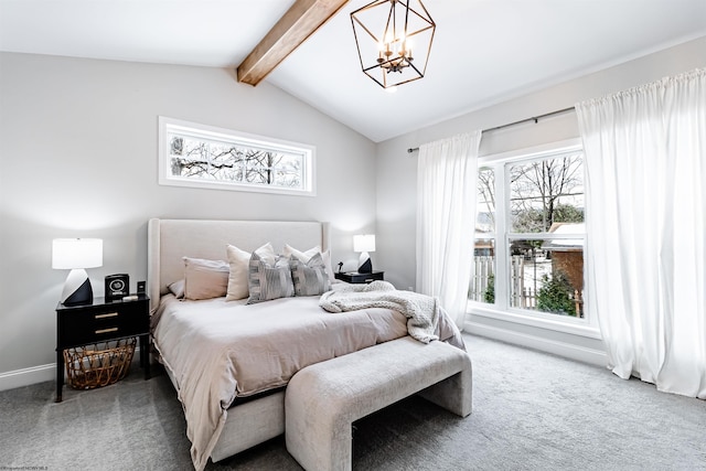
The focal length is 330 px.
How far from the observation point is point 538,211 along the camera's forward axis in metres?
3.54

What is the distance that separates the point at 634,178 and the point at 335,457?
303 cm

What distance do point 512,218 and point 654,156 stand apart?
1.36m

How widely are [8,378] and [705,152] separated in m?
5.49

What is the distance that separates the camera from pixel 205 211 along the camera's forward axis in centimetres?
357

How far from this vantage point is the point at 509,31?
9.10 feet

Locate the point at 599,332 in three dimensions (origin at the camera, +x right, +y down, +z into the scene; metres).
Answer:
(2.20, 0.87, 2.96)

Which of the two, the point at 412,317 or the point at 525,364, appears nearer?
the point at 412,317

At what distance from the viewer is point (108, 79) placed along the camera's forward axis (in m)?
3.03

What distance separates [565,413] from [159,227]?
3.58 metres

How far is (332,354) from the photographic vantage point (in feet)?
6.59

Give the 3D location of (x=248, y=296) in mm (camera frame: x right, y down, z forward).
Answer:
(-912, 531, 2898)

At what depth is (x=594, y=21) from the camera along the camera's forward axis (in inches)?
99.4

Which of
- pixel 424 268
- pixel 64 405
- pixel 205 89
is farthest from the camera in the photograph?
pixel 424 268

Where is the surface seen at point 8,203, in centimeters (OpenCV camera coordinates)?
(-269, -25, 259)

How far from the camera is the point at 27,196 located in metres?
2.66

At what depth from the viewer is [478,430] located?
77.7 inches

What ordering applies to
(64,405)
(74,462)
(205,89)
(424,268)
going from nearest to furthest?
(74,462)
(64,405)
(205,89)
(424,268)

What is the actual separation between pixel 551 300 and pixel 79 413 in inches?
162

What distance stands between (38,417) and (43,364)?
2.60 ft

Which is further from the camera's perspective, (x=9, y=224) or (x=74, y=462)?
(x=9, y=224)

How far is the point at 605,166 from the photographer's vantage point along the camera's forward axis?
112 inches

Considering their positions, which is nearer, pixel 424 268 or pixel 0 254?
pixel 0 254
